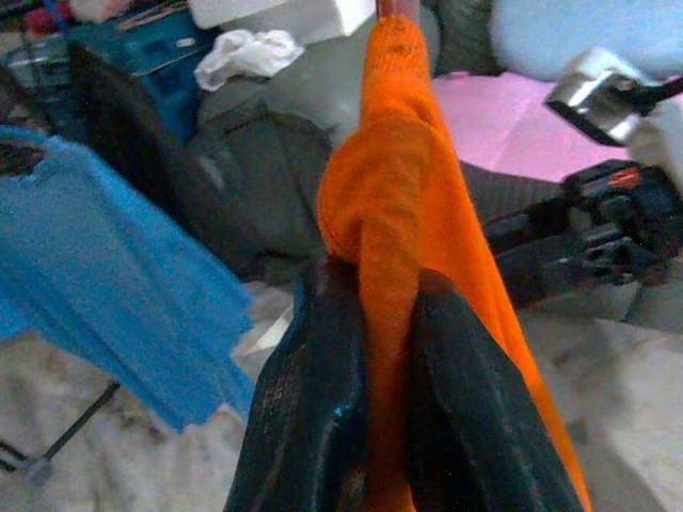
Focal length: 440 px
The photo places the orange shirt at (x=400, y=181) at a depth of 3.1 inches.
The camera depth at the point at (x=158, y=409) is 29.0 inches.
In camera coordinates, the point at (x=453, y=289) has a depth of 2.8 inches.
The distance between the lens and the point at (x=589, y=351) is 36.7 inches.
